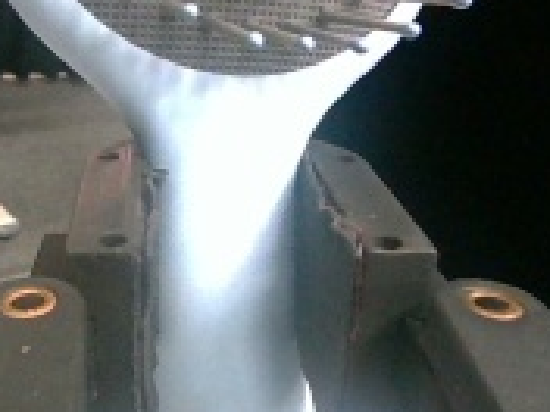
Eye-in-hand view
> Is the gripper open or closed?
It is closed around the object between its jaws.
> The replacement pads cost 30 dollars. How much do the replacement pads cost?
30 dollars
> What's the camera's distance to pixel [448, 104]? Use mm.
About 1194 millimetres.
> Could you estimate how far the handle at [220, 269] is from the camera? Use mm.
About 93 millimetres.
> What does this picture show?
A dark gripper holds a shiny pale object by its narrow part, with a wider end above that has a textured grey pad and thin round-tipped pins, like a hairbrush.
